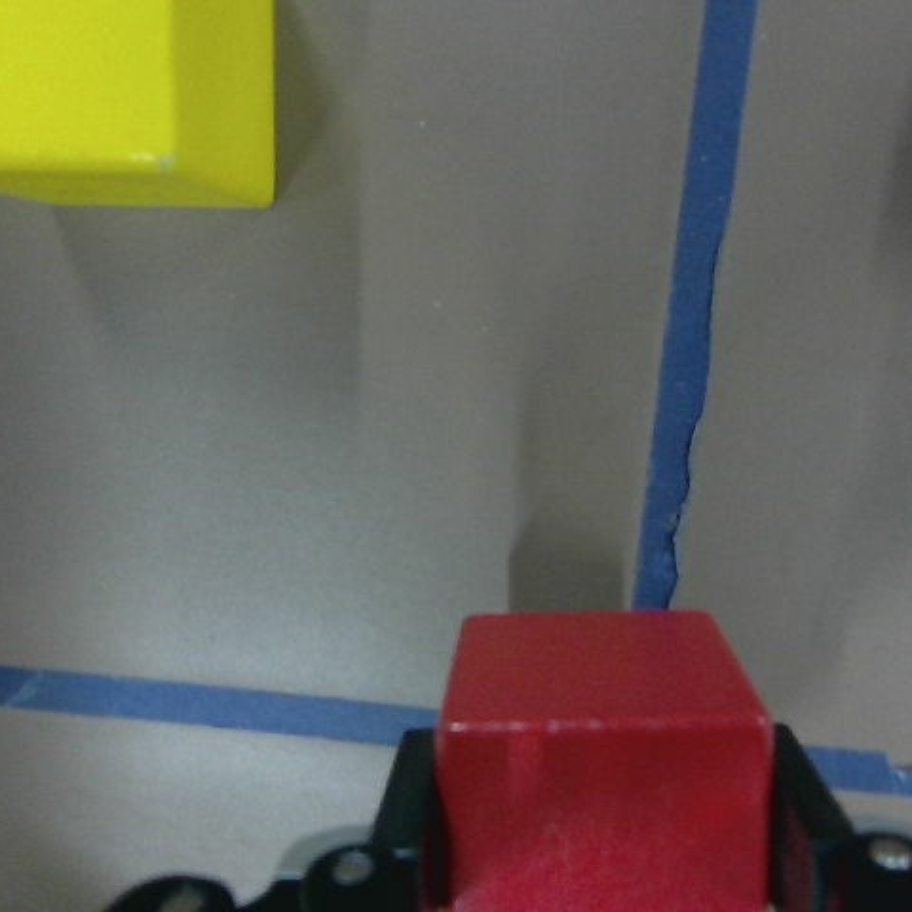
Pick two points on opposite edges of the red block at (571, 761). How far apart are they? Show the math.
Actual size ≈ 4.9 cm
Endpoints: (437, 761), (770, 761)
Size in the image = 770 − 437 = 333 px
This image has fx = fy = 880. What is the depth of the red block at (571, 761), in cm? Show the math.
Depth = focal length × actual size / size in the image = 880 × 4.9 / 333 = 12.9 cm
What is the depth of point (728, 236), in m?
0.176
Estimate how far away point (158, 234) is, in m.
0.180
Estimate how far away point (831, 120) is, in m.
0.172
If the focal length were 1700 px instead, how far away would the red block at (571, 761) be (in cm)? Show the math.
Depth = focal length × actual size / size in the image = 1700 × 4.9 / 333 = 25.0 cm
